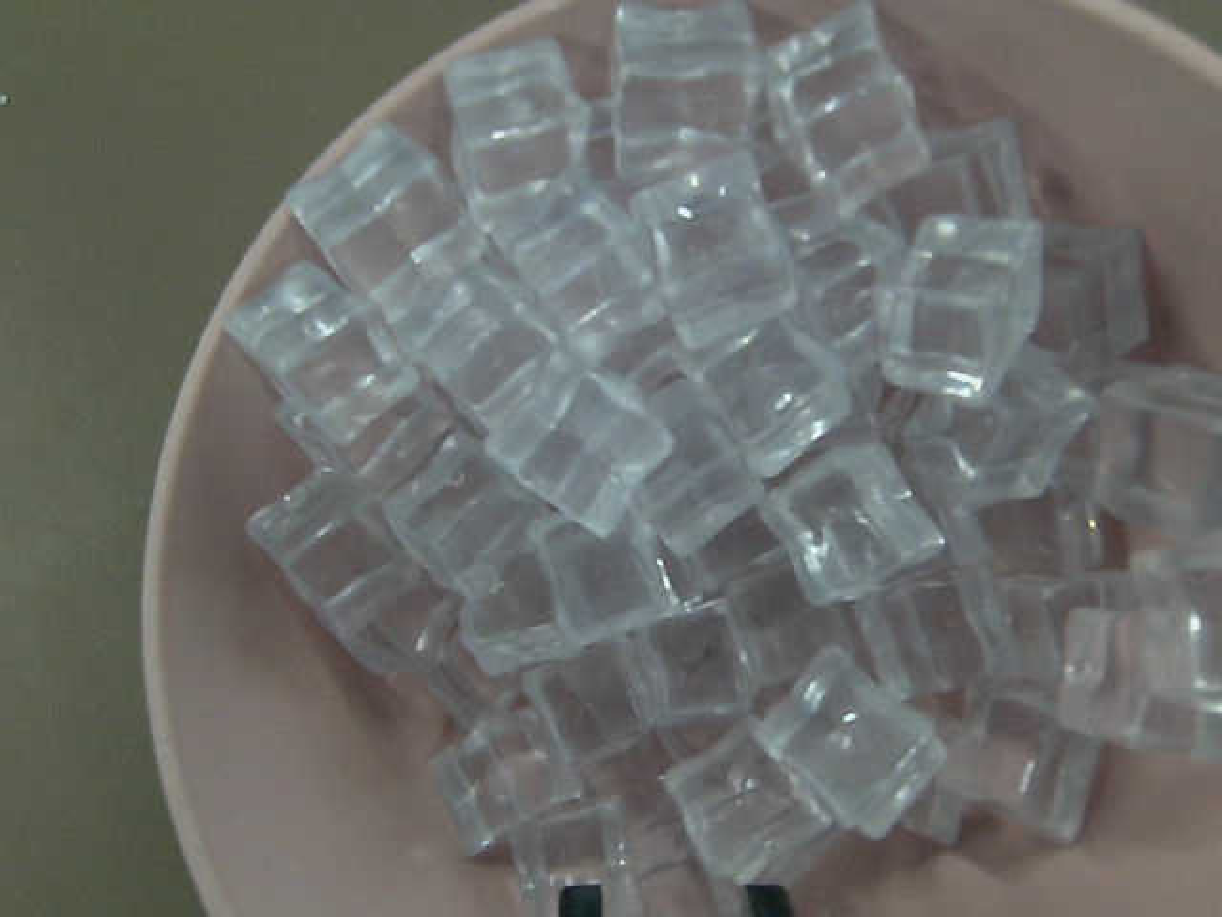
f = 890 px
**Set the gripper width for the ice at pixel x=961, y=304: how wide is it? Use cm. Tell me briefly.**
In reality, the ice at pixel x=961, y=304 is 2.6 centimetres wide.

**Find the distance between the ice at pixel x=961, y=304 and the camera. Use cm. Tell me briefly.**
The camera is separated from the ice at pixel x=961, y=304 by 15.0 centimetres.

